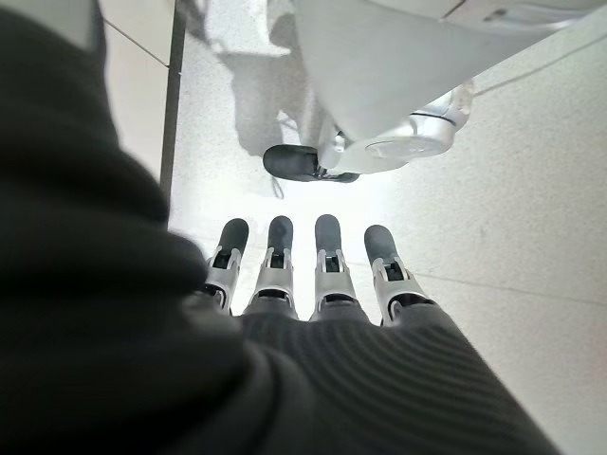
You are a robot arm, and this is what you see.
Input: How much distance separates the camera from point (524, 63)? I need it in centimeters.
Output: Maybe 45.9 cm.
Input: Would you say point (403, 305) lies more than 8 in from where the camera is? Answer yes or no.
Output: no
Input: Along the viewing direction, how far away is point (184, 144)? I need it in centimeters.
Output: About 52.2 cm.
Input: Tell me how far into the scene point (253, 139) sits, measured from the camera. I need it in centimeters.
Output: Depth: 51.5 cm.
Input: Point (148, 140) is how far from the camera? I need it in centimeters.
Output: The depth is 39.7 cm.
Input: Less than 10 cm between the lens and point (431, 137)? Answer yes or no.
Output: no
